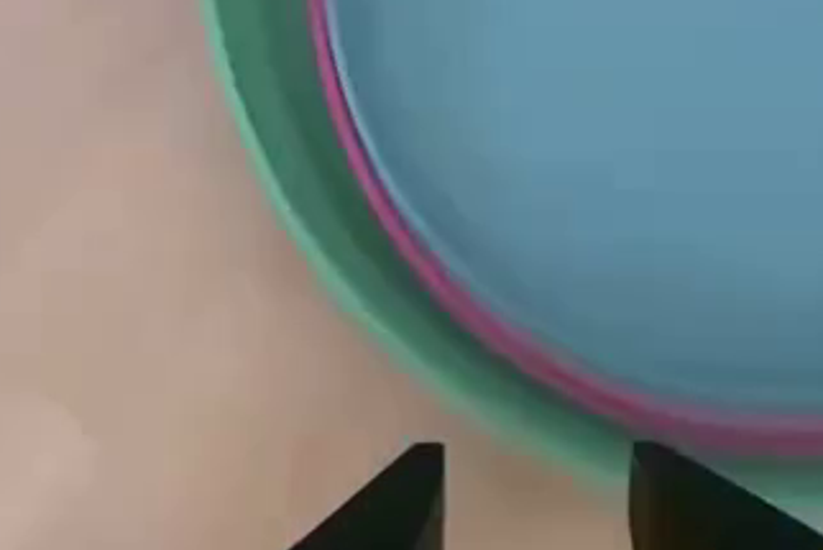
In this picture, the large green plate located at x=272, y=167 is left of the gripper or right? The answer is left.
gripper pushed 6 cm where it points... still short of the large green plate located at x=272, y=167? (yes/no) yes
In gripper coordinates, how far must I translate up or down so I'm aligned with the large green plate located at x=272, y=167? You'd move 2.9 cm up.
